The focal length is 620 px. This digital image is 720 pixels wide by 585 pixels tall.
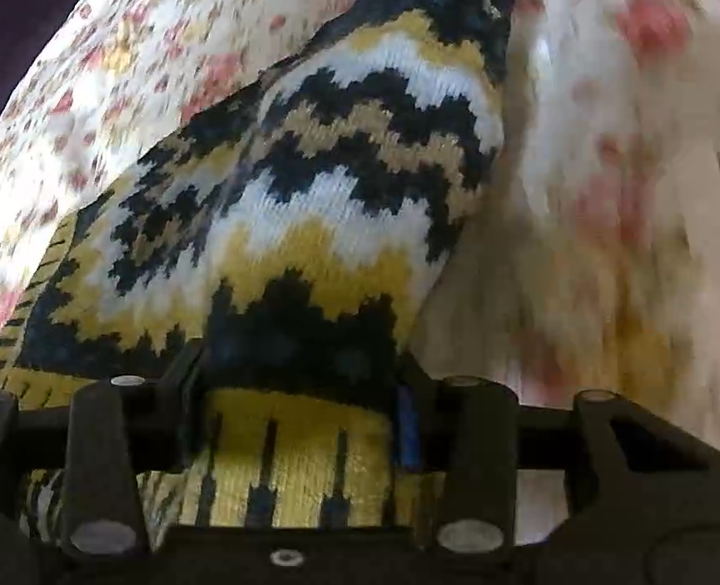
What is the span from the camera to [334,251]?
4.59 inches

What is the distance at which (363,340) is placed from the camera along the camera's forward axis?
0.111 metres

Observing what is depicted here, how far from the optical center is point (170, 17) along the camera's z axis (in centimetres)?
40.7

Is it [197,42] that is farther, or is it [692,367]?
[197,42]

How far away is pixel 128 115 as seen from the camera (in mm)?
368

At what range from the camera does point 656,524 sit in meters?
0.059

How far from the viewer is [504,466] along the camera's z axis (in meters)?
0.074

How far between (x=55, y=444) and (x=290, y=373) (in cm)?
4.2

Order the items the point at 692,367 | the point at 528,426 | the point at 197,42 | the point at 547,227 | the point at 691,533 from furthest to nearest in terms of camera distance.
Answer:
1. the point at 197,42
2. the point at 547,227
3. the point at 692,367
4. the point at 528,426
5. the point at 691,533

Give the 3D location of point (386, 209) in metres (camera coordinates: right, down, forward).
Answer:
(0.005, -0.016, 0.121)

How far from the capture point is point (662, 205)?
14.2 centimetres

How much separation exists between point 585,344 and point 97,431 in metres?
0.107

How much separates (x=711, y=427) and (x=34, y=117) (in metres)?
0.563

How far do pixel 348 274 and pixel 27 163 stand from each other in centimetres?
40.7

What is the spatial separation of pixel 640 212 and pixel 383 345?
79 mm

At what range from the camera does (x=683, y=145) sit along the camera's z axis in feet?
0.476

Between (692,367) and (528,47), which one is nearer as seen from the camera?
(692,367)

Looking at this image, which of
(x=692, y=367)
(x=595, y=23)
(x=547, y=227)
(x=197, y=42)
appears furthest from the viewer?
(x=197, y=42)

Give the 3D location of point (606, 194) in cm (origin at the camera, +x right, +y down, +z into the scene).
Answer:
(6.4, -2.4, 15.2)

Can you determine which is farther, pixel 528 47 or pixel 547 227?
pixel 528 47

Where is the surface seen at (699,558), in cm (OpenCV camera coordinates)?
(3.5, 2.8, 5.3)

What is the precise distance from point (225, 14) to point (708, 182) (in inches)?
12.27

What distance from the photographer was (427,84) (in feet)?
0.443
